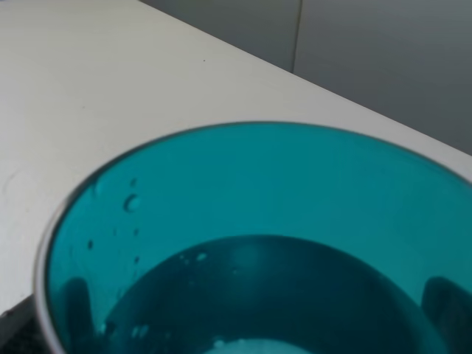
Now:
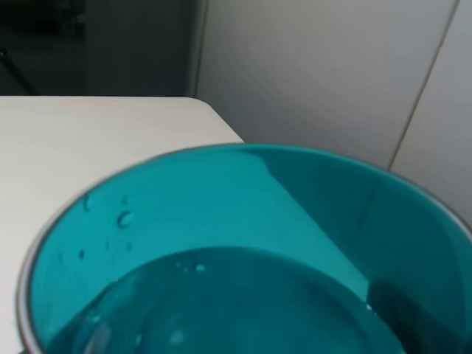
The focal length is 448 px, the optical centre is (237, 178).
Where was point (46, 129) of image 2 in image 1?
out of view
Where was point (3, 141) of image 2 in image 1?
out of view
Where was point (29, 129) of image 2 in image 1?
out of view
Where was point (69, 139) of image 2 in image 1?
out of view
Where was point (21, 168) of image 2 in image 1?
out of view
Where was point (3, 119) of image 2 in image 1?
out of view
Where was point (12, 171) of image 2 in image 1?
out of view
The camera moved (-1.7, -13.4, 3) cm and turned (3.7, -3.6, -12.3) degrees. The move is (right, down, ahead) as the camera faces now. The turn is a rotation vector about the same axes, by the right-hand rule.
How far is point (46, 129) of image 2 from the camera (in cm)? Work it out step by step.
In image 1: out of view, so can't triangulate
Depth by eye ≈ 43.2 cm
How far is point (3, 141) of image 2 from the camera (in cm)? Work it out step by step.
In image 1: out of view, so can't triangulate
Depth by eye ≈ 40.0 cm
